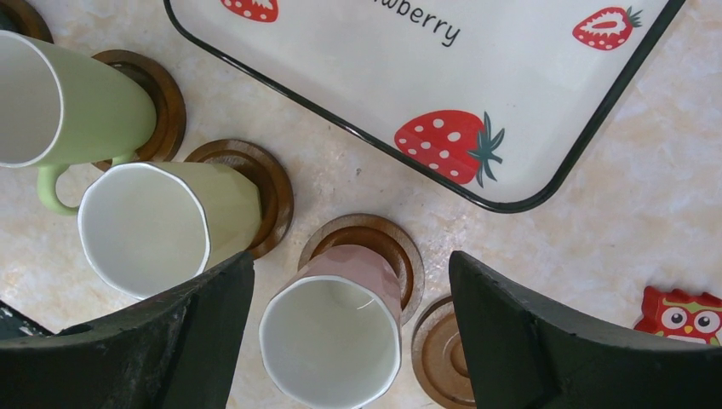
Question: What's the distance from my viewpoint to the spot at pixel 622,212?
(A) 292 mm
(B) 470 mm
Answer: A

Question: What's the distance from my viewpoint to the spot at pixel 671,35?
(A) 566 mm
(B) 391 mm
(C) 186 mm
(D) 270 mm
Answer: D

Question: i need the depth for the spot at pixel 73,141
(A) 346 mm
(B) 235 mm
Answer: B

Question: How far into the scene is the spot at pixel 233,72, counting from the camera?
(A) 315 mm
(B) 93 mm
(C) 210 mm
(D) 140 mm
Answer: A

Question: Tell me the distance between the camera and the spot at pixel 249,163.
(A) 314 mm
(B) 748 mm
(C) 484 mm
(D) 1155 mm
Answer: A

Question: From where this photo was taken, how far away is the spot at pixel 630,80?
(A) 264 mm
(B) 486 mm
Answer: A

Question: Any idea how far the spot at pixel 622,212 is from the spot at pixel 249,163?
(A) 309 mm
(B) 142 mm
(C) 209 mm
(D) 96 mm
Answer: A

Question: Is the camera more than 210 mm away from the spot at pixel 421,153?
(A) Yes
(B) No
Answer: A

